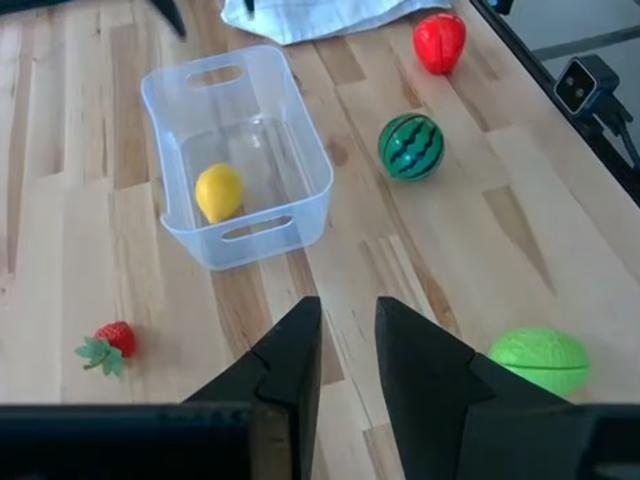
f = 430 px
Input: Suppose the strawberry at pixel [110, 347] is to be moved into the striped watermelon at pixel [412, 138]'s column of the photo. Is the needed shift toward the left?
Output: no
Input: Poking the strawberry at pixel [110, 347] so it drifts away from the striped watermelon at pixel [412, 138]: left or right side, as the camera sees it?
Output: right
